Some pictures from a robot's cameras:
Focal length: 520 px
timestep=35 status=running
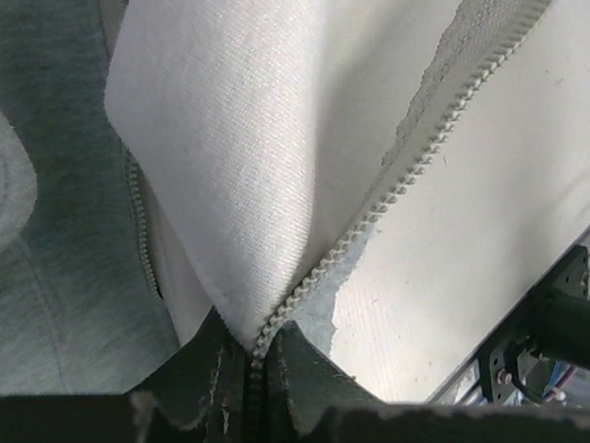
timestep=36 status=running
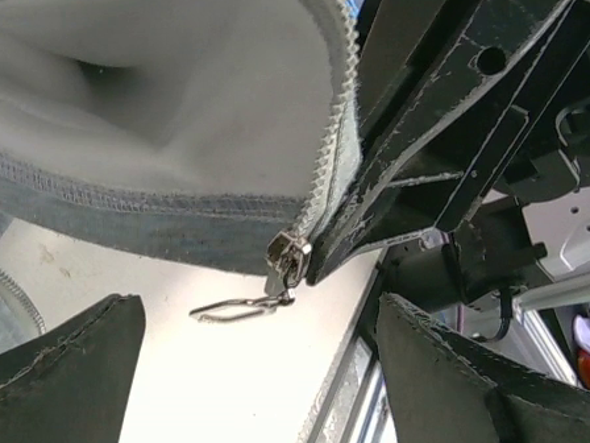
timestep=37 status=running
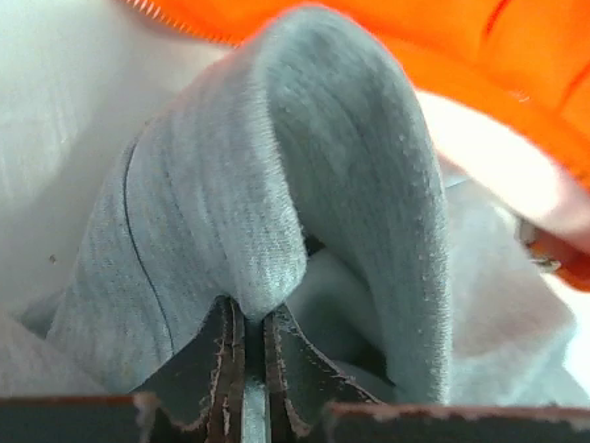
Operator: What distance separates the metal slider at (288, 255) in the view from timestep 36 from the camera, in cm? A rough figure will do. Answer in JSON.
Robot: {"answer_cm": 13}
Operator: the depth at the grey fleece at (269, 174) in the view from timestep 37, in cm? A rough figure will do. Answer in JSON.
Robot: {"answer_cm": 11}
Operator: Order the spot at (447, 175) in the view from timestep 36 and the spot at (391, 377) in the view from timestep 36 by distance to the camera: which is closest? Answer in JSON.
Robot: {"answer": "spot at (391, 377) in the view from timestep 36"}
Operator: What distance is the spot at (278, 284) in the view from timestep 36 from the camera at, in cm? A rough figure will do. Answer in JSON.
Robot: {"answer_cm": 13}
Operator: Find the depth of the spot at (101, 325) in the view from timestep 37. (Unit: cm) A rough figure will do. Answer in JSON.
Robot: {"answer_cm": 17}
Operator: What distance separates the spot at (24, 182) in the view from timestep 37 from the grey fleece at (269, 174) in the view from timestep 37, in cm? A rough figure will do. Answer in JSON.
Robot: {"answer_cm": 11}
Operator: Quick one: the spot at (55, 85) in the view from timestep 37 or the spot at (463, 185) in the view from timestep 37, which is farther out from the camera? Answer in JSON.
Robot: {"answer": "spot at (463, 185) in the view from timestep 37"}
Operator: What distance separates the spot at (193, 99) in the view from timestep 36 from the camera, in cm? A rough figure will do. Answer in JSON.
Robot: {"answer_cm": 14}
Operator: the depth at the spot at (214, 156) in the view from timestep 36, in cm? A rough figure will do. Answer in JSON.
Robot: {"answer_cm": 14}
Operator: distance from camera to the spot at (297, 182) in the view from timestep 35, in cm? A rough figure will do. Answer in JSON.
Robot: {"answer_cm": 11}
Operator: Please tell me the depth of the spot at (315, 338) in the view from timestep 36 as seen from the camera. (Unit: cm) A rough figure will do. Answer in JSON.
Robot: {"answer_cm": 41}
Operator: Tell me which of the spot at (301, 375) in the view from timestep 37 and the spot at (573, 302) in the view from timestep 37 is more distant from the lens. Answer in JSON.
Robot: {"answer": "spot at (573, 302) in the view from timestep 37"}
